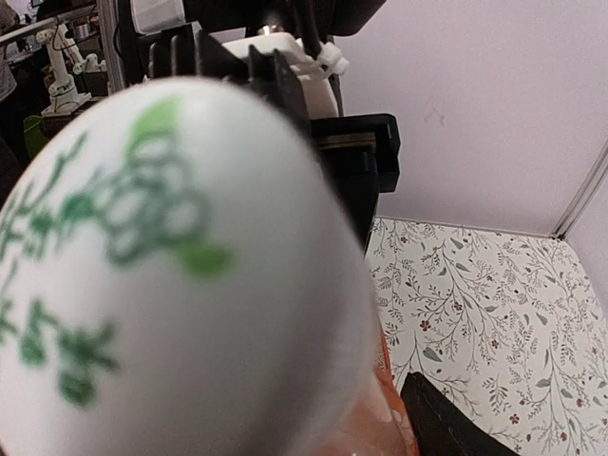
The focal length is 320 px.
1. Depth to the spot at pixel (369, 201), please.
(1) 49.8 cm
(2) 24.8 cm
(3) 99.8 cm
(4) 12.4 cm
4
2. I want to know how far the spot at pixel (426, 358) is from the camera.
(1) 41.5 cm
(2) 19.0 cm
1
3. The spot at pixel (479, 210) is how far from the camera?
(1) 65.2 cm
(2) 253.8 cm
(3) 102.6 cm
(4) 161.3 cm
1
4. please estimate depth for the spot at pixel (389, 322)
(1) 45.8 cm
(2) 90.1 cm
1
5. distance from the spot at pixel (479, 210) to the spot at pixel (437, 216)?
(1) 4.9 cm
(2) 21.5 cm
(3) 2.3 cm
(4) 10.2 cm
4
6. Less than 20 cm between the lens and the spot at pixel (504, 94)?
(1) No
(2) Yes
1
